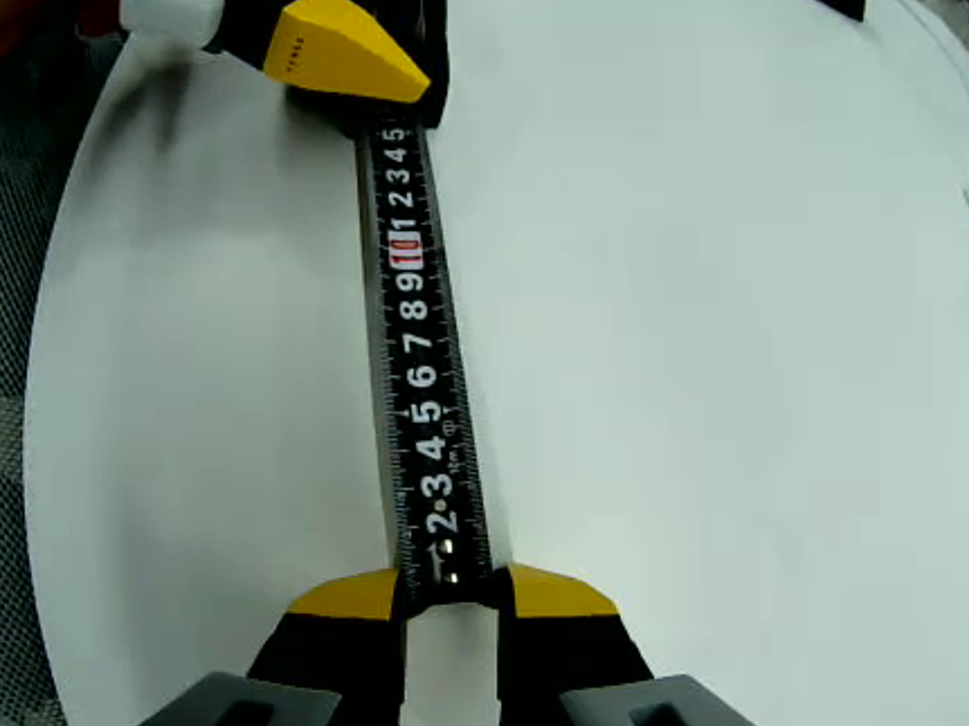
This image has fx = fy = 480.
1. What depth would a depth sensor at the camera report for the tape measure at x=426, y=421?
0.119m
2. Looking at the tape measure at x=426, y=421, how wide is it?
0.022m
